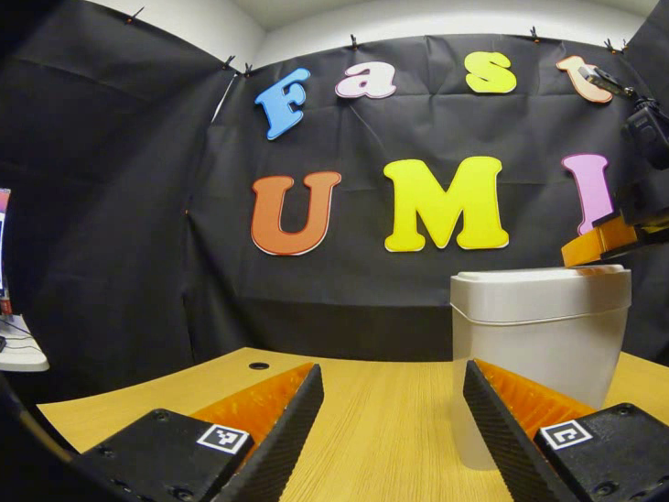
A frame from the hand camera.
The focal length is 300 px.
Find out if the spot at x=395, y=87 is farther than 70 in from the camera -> no
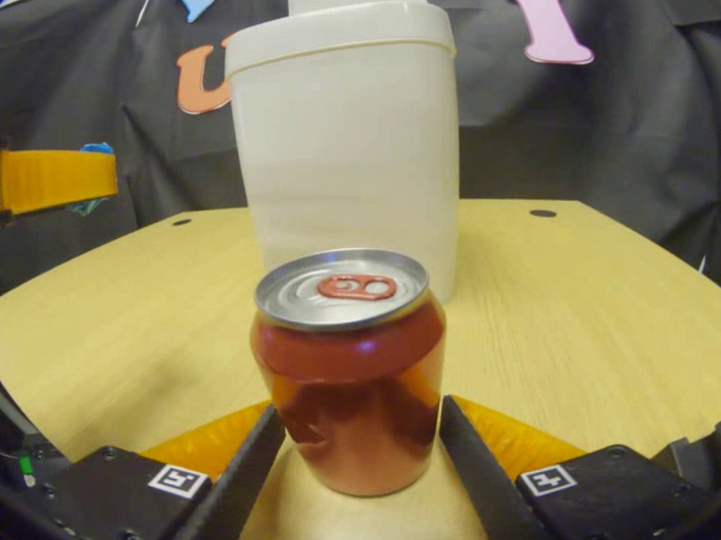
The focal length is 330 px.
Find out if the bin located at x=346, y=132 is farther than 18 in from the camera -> no
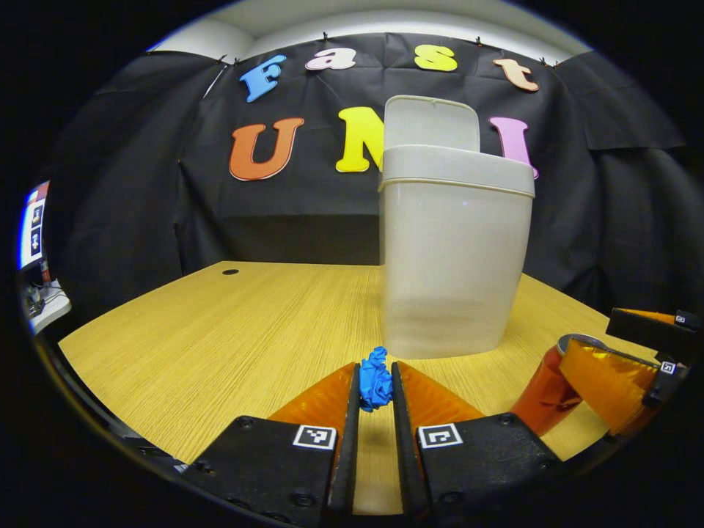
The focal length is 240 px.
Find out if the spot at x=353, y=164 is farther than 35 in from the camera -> no
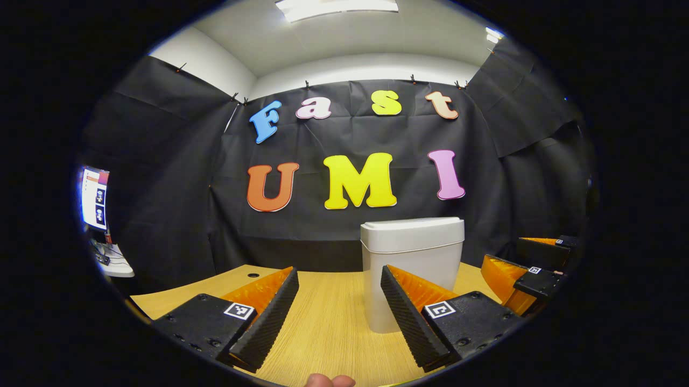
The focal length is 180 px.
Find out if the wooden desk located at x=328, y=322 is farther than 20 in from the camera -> no
